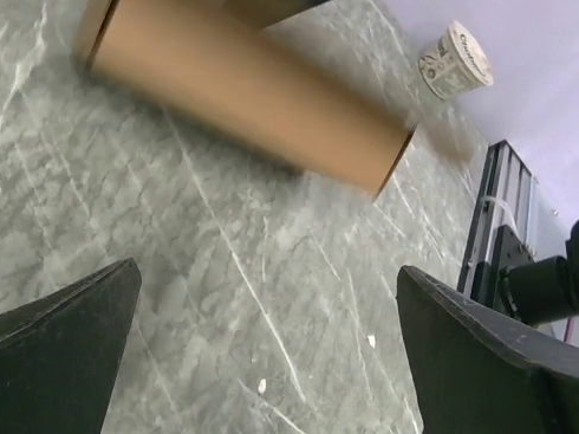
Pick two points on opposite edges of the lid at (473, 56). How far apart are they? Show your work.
True span ~ 8.9 cm
Edge pixels: (453, 23), (490, 84)
Apparent span = sqrt((490 - 453)**2 + (84 - 23)**2) = 71 px
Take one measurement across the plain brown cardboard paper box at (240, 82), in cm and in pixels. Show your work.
True span ~ 5.6 cm
Edge pixels: (216, 127), (266, 38)
Apparent span = sqrt((266 - 216)**2 + (127 - 38)**2) = 102 px
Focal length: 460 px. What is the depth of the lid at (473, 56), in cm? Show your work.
Depth = focal length * true span / apparent span = 460 * 8.9 / 71 = 57.7 cm
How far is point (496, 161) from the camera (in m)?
0.649
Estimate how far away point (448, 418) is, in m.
0.102
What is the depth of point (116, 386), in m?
0.214
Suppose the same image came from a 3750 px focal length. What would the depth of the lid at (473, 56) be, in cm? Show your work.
Depth = focal length * true span / apparent span = 3750 * 8.9 / 71 = 470.1 cm
